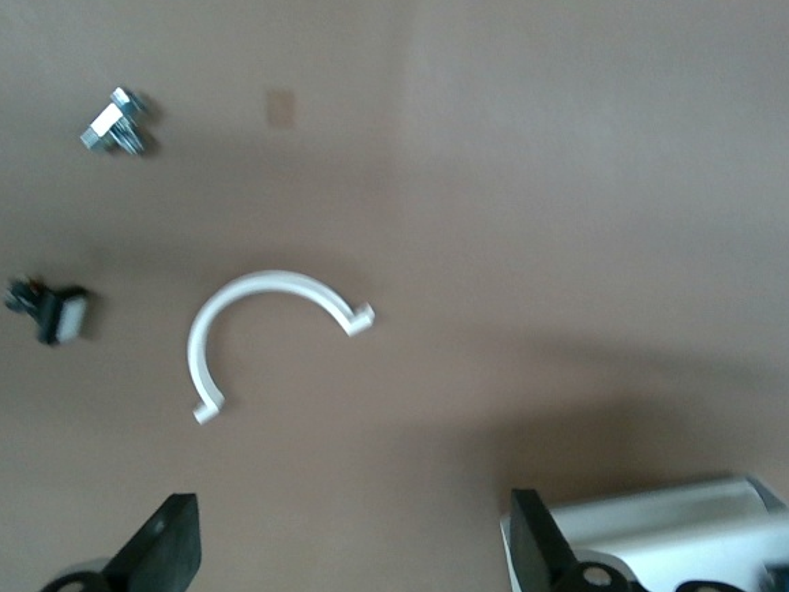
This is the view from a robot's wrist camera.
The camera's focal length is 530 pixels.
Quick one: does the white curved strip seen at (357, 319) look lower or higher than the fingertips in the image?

In the image, the white curved strip seen at (357, 319) appears higher than the fingertips.

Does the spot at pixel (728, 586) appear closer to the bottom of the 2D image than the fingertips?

Yes.

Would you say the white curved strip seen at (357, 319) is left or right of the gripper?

Hmm, left.

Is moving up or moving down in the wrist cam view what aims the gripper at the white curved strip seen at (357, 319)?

Move the hand up.

